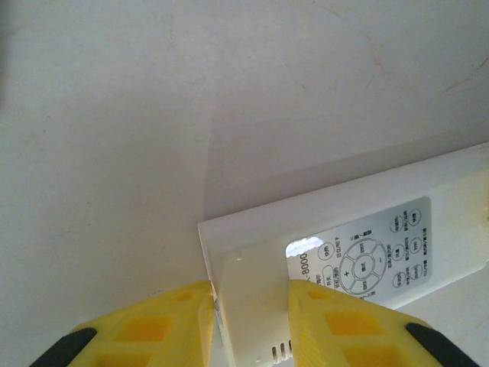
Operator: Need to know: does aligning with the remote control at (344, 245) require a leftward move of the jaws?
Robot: No.
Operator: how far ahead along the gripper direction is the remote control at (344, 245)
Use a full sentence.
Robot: The along-axis distance from the fingertips to the remote control at (344, 245) works out to 1.0 cm.
